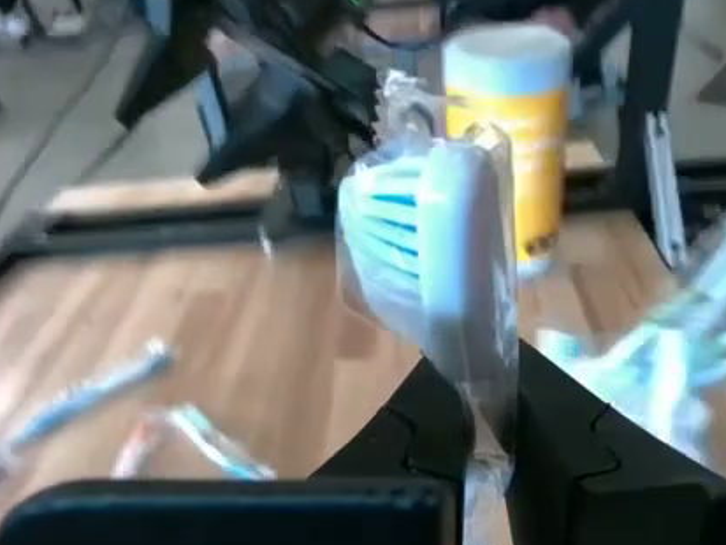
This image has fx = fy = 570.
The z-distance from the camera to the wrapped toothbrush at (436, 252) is 3.1 inches.
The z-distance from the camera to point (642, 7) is 19.4 inches.
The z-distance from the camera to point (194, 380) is 20.2 inches.
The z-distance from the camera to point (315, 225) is 26.1 inches.
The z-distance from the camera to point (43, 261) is 28.3 inches.
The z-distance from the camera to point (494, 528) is 13.9 inches.
